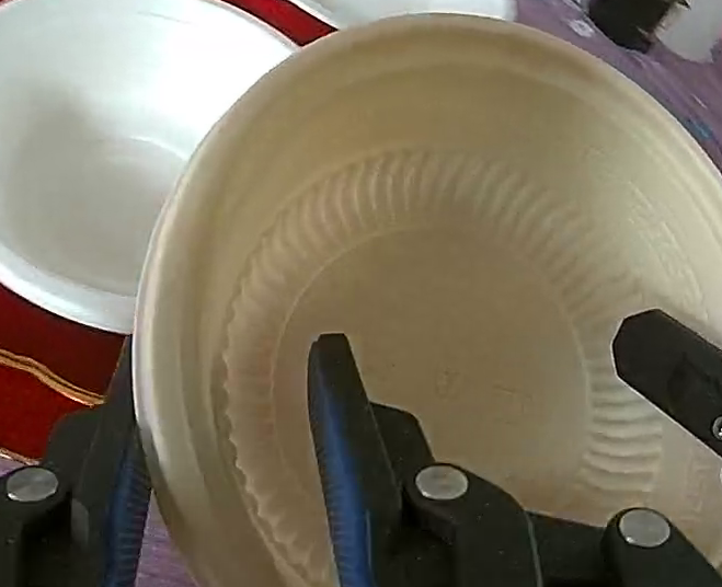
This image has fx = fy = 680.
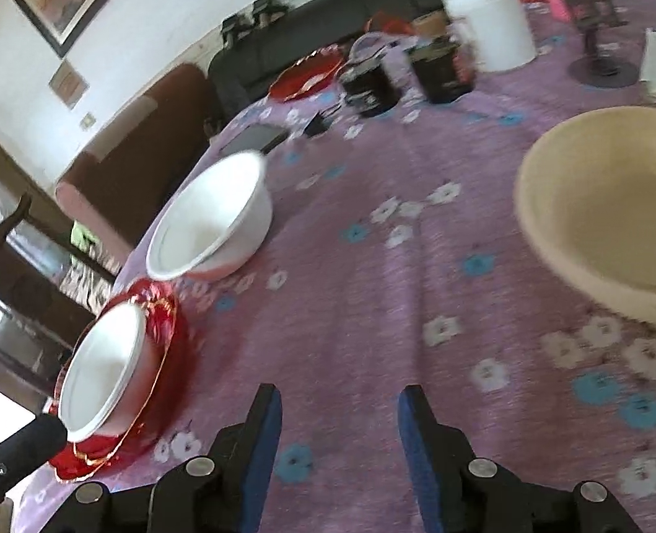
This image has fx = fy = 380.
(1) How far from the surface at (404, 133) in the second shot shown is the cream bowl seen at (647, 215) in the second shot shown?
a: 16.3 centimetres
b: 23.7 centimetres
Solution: b: 23.7 centimetres
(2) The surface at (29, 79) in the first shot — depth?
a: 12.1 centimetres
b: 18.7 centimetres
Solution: b: 18.7 centimetres
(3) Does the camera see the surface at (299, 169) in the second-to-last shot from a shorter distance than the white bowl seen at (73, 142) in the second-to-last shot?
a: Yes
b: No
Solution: a: Yes
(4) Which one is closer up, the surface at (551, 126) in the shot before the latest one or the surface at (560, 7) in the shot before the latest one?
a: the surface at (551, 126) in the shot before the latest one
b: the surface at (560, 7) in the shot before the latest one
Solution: a: the surface at (551, 126) in the shot before the latest one
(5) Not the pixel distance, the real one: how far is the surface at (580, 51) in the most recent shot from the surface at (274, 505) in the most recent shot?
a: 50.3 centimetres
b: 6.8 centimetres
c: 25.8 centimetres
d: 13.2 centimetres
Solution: a: 50.3 centimetres
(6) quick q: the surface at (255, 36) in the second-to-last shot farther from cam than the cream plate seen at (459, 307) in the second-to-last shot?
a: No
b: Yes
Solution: b: Yes
